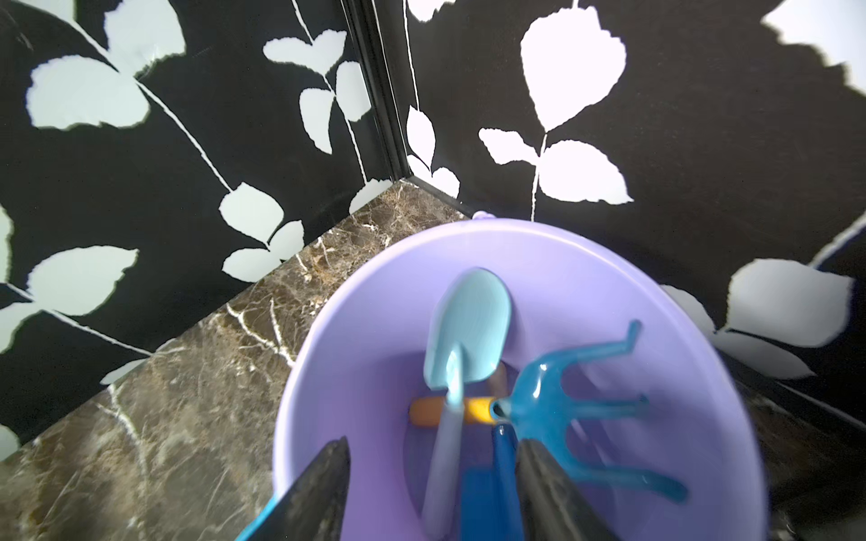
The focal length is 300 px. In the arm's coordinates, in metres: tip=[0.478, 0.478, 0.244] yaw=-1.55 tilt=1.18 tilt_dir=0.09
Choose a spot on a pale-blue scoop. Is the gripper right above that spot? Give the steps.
Pale-blue scoop: pixel (467, 327)
Going straight down, the gripper lands at: (472, 521)
Gap right in the image ≈ 0.012 m
Gap up in the image ≈ 0.104 m
Image right, in the arm's axes = (cos(yaw), sin(yaw)) = (cos(-1.55), sin(-1.55)) = (0.021, -1.000)
Image up, in the arm's axes = (-sin(yaw), cos(yaw)) = (1.000, 0.021)
Move = gap right · image right + gap up · image up = 0.012 · (0.021, -1.000) + 0.104 · (1.000, 0.021) = (0.104, -0.010) m
Target = tip + move = (0.478, 0.478) + (0.104, -0.010) = (0.582, 0.468) m
Length of the move = √(0.104² + (-0.010)²) = 0.104 m
Lined up (within 0.02 m)? 0.104 ≥ 0.02, so no
